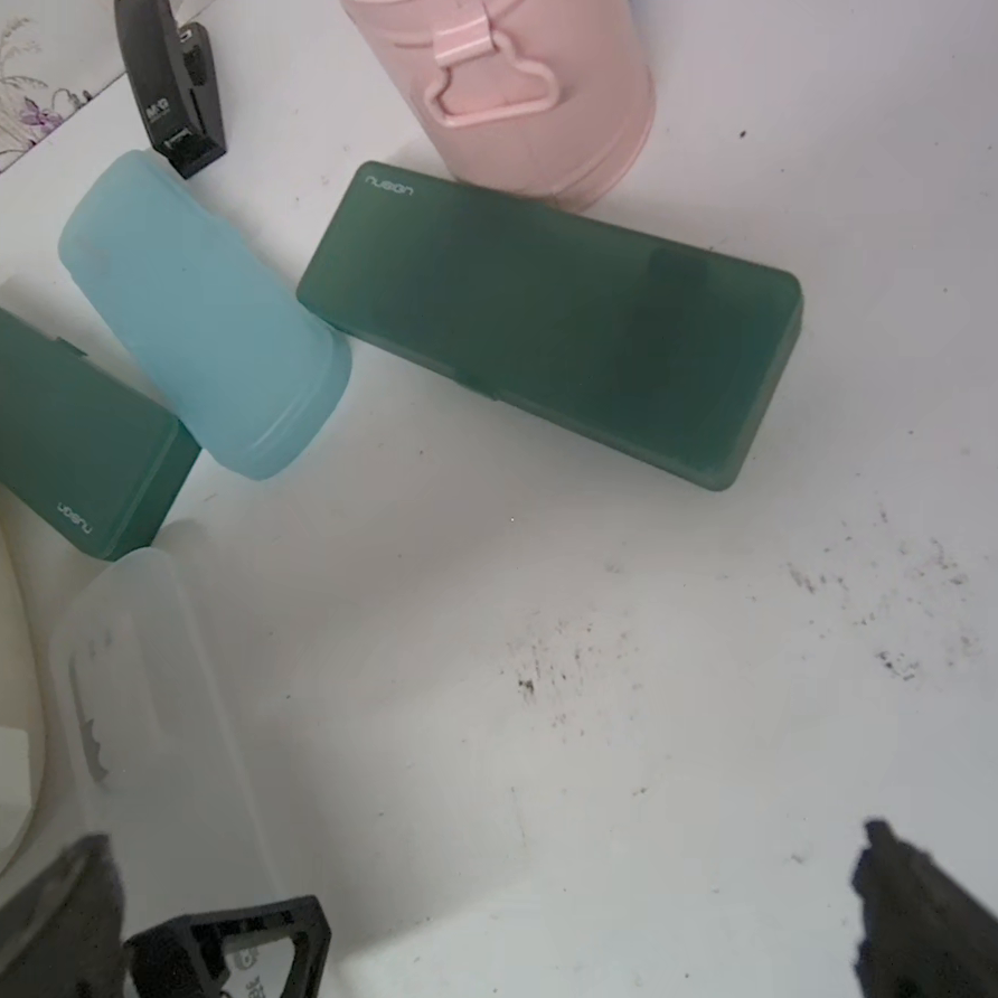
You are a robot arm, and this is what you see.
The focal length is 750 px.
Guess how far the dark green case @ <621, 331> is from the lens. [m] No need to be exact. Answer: 0.26 metres
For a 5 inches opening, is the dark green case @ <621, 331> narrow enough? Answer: yes
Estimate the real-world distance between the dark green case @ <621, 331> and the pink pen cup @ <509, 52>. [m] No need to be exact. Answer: 0.09 metres
